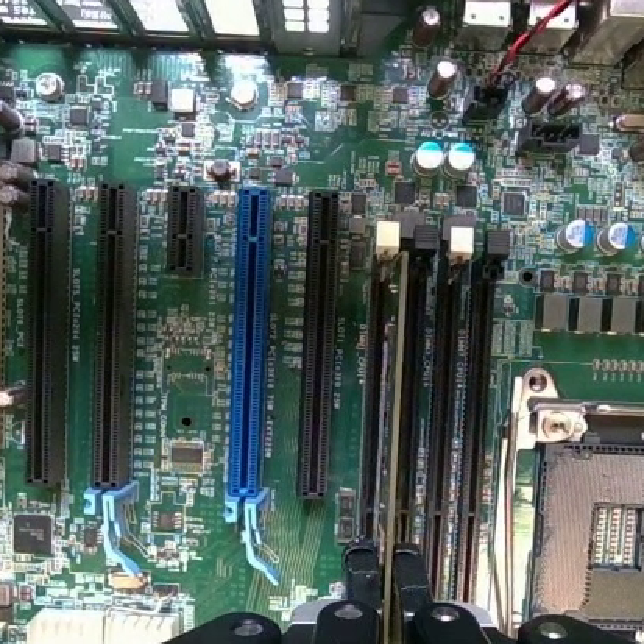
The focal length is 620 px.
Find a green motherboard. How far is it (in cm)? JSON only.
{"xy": [191, 414], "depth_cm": 19.1}
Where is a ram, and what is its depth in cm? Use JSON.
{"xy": [393, 420], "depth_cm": 18.4}
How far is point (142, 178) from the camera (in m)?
0.186
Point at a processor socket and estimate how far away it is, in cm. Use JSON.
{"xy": [616, 537], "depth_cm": 19.2}
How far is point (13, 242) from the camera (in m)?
0.185
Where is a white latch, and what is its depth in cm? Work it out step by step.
Pixel: (387, 237)
Edge pixels: (387, 220), (387, 261)
Apparent size = 261 − 220 = 41 px
Actual size ≈ 1.1 cm
Depth = focal length × actual size / apparent size = 620 × 1.1 / 41 = 16.6 cm
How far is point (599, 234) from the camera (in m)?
0.186
